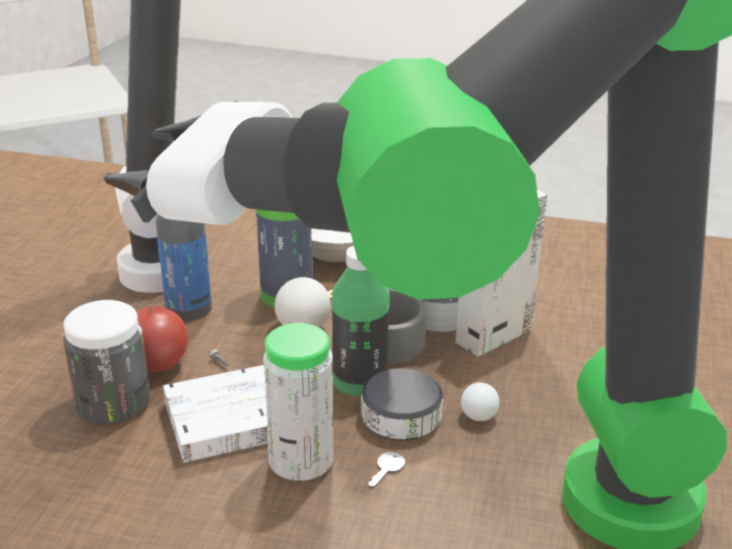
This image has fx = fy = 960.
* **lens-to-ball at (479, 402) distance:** 39 inches
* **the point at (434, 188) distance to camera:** 18 inches
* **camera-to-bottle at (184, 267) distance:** 45 inches
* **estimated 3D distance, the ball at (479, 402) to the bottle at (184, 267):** 15 inches
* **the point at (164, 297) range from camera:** 46 inches
